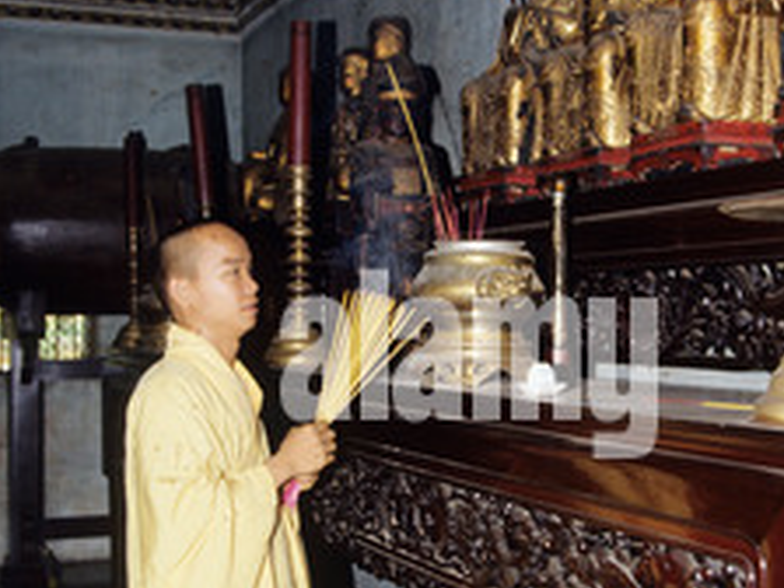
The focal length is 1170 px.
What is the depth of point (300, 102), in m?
2.873
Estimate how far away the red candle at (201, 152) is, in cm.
345.9
